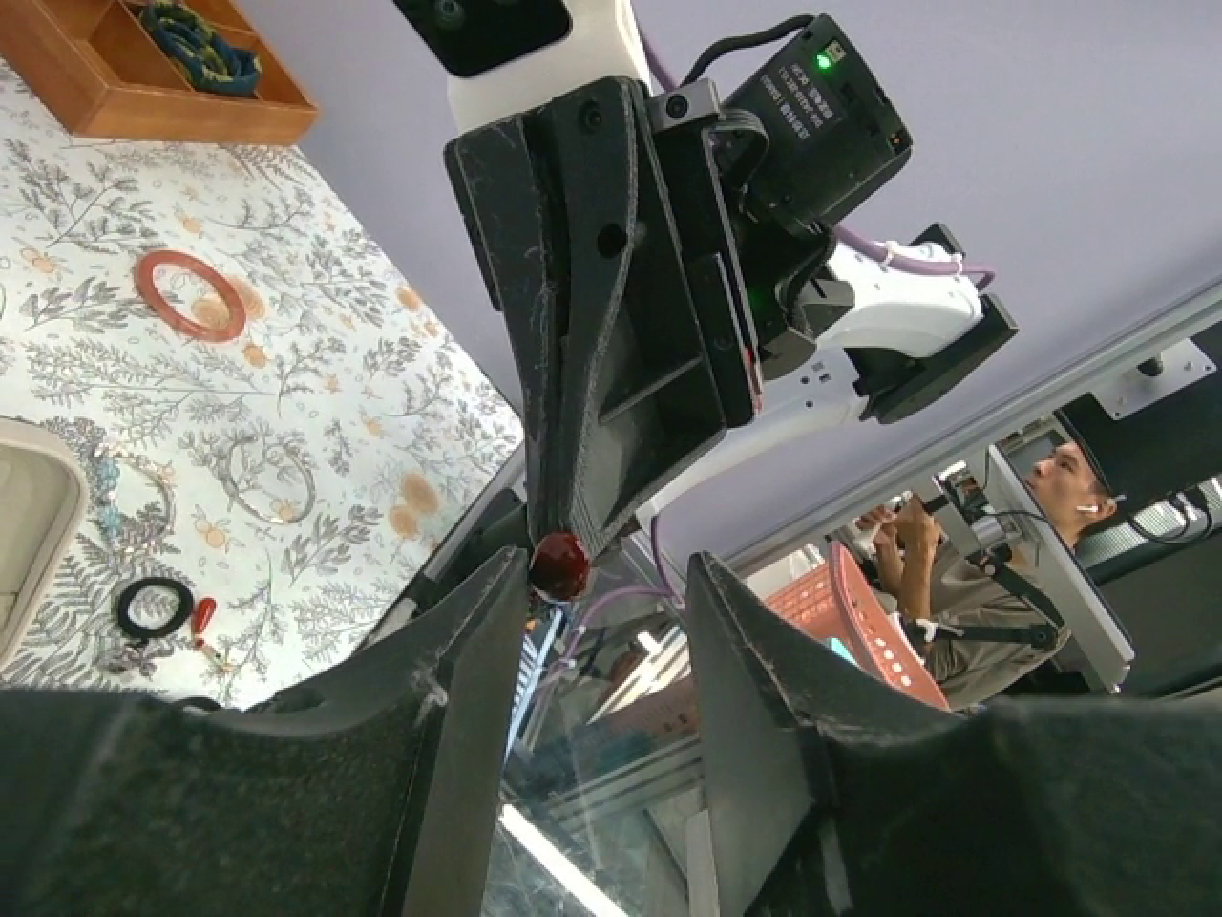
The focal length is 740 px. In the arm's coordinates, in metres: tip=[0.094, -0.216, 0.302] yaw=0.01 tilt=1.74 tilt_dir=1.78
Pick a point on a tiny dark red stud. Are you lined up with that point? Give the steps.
Tiny dark red stud: at (562, 564)
Going straight down, the gripper lands at: (583, 569)
Offset right in the image ≈ -0.005 m
Offset up in the image ≈ -0.001 m
Image right, in the arm's axes = (cos(yaw), sin(yaw)) = (cos(0.01), sin(0.01)) = (1.000, 0.010)
Image up, in the arm's axes = (-sin(yaw), cos(yaw)) = (-0.010, 1.000)
Move = offset right × image right + offset up × image up = -0.005 × (1.000, 0.010) + (-0.001) × (-0.010, 1.000) = (-0.005, -0.001) m
New position = tip + move = (0.094, -0.216) + (-0.005, -0.001) = (0.089, -0.217) m
Distance to move = √((-0.005)² + (-0.001)²) = 0.005 m
Lined up (within 0.02 m)? 0.005 < 0.02, so yes
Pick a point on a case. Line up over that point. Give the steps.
Case: at (44, 491)
Going straight down, the gripper lands at: (583, 569)
Offset right in the image ≈ -0.086 m
Offset up in the image ≈ 0.102 m
Image right, in the arm's axes = (cos(yaw), sin(yaw)) = (cos(0.01), sin(0.01)) = (1.000, 0.010)
Image up, in the arm's axes = (-sin(yaw), cos(yaw)) = (-0.010, 1.000)
Move = offset right × image right + offset up × image up = -0.086 × (1.000, 0.010) + 0.102 × (-0.010, 1.000) = (-0.087, 0.101) m
New position = tip + move = (0.094, -0.216) + (-0.087, 0.101) = (0.007, -0.115) m
Distance to move = √((-0.087)² + 0.101²) = 0.133 m
Lined up before moving (within 0.02 m)? 0.133 ≥ 0.02, so no
